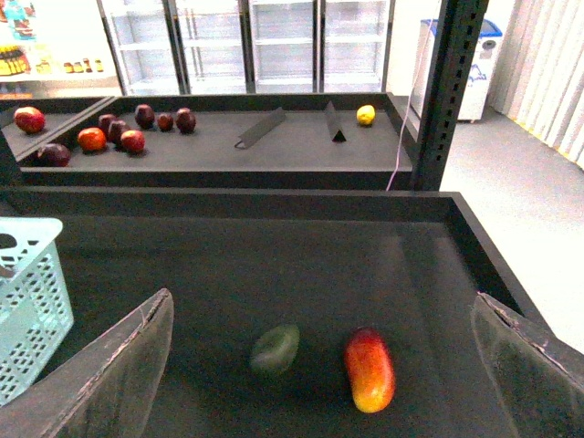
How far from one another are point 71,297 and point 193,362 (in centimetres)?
28.2

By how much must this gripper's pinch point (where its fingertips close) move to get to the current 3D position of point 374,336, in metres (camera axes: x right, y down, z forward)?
(0.109, 0.138, 0.414)

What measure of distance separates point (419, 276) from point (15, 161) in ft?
3.312

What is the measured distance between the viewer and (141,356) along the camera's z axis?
0.081 metres

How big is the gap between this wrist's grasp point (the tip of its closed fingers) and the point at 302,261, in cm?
62.8

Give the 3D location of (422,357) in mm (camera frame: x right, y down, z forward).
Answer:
(192, 196, 530)

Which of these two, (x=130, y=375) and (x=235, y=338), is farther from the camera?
(x=235, y=338)

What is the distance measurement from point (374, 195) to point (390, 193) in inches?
1.43

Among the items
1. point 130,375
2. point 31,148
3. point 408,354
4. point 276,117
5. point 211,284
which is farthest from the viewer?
point 276,117

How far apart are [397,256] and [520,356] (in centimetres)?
67.9

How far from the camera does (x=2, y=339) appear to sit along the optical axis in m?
0.439

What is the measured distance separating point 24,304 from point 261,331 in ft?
1.062

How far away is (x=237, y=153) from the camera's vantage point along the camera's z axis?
116.0 centimetres

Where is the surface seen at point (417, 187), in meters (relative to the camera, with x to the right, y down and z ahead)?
(0.295, -0.084, 0.853)

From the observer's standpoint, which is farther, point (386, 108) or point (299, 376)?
point (386, 108)

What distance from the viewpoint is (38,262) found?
0.475m

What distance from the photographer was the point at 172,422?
45.8cm

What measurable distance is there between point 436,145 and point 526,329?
2.496ft

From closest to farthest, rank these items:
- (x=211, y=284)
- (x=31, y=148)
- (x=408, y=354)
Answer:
(x=408, y=354), (x=211, y=284), (x=31, y=148)

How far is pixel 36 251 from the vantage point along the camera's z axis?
1.566 feet

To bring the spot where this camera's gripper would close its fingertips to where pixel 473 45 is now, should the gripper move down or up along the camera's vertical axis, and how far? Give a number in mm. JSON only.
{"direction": "up", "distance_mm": 348}

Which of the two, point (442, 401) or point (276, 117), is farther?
point (276, 117)

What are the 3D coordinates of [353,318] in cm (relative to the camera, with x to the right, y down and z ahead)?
(10.1, 15.7, 59.5)

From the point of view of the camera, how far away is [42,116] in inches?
54.98

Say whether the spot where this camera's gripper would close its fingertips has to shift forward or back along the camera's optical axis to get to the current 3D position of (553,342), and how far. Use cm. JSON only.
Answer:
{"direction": "back", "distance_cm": 2.3}

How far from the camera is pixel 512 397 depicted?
0.084m

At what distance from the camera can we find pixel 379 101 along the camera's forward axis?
4.900 ft
